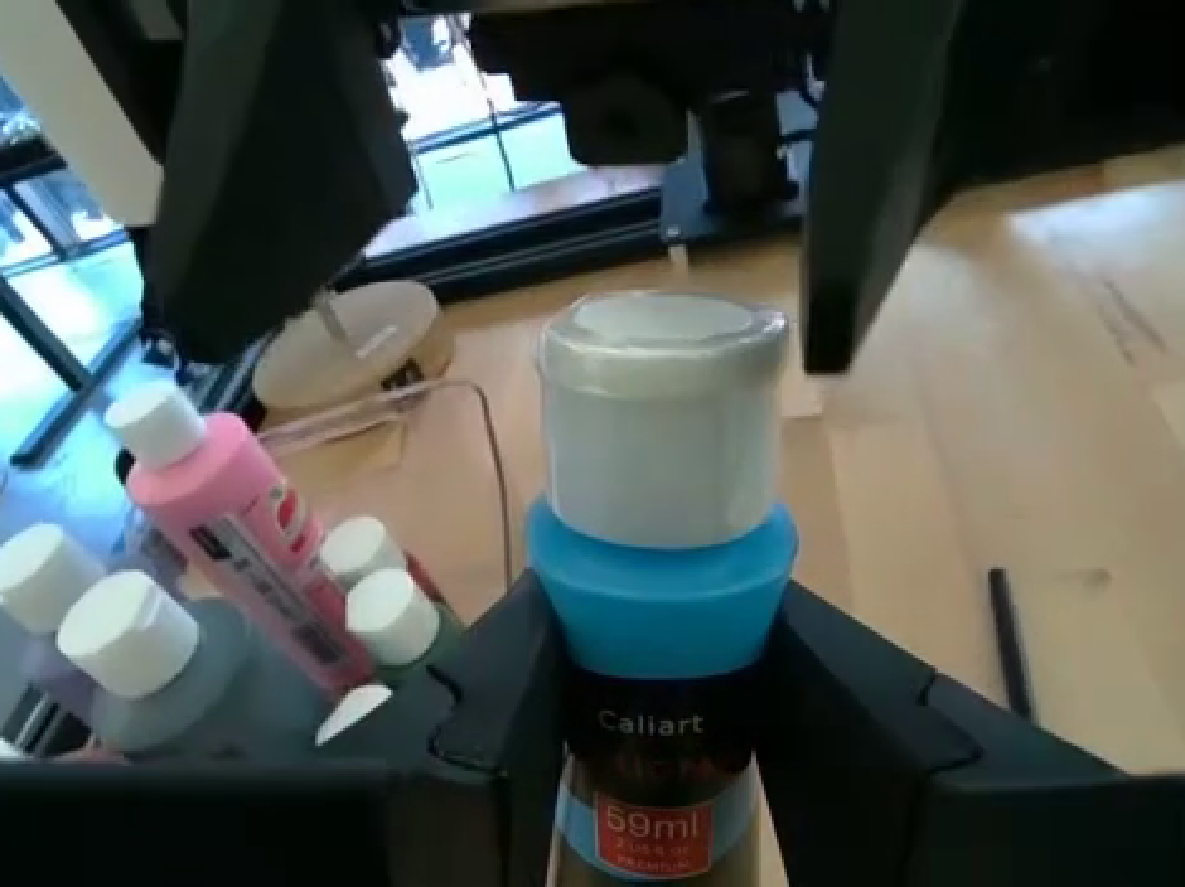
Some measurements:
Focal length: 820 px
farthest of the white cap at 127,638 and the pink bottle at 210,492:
pink bottle
